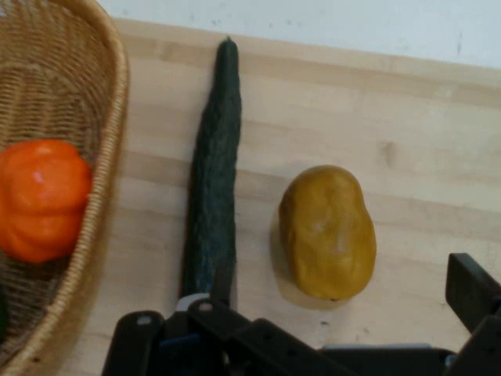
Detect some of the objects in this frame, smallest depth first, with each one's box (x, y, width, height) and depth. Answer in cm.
- yellow potato: [279, 165, 98, 134]; 29.4 cm
- green cucumber: [182, 38, 60, 258]; 31.8 cm
- green cucumber: [0, 287, 8, 57]; 32.4 cm
- wicker basket: [0, 0, 128, 376]; 41.3 cm

